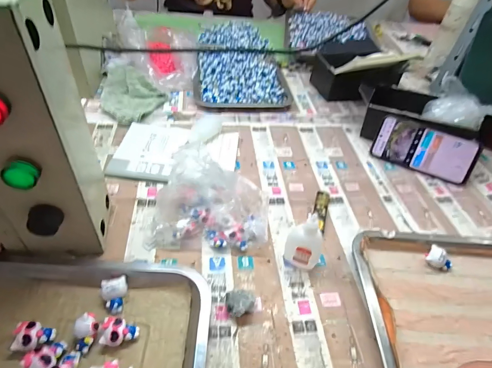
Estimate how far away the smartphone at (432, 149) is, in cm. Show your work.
Edge pixels: (378, 131), (475, 165)
Real size across the line of sight ≈ 18.5 cm
Size in pixels = √((475 − 378)² + (165 − 131)²) = 103 px
Focal length ≈ 320 px
Depth = focal length × real size ÷ size in pixels = 320 × 18.5 ÷ 103 = 57.5 cm
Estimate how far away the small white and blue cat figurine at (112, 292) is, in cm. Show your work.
Edge pixels: (115, 277), (115, 314)
Real size across the line of sight ≈ 4.0 cm
Size in pixels = 314 − 277 = 37 px
Depth = focal length × real size ÷ size in pixels = 320 × 4.0 ÷ 37 = 34.6 cm
